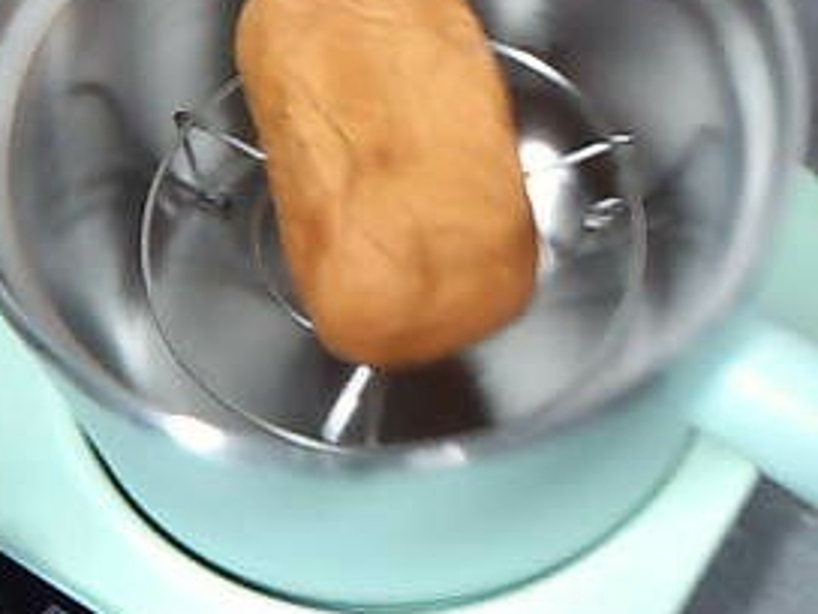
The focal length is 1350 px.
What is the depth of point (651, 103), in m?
0.289
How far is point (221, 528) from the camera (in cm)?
26.2
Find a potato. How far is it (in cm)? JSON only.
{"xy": [383, 158], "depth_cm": 24.5}
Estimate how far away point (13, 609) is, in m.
0.286
